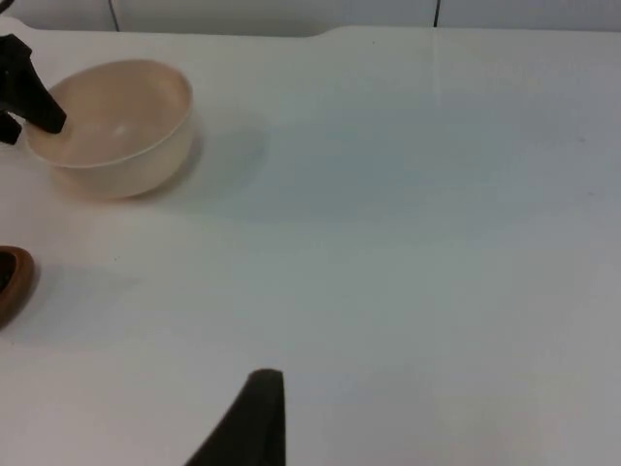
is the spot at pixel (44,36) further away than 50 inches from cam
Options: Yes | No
No

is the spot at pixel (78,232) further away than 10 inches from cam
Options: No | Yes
Yes

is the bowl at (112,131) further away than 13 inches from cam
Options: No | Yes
Yes

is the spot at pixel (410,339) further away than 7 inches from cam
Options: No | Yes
Yes

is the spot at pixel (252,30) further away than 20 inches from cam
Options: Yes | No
Yes

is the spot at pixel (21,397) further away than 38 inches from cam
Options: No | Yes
No

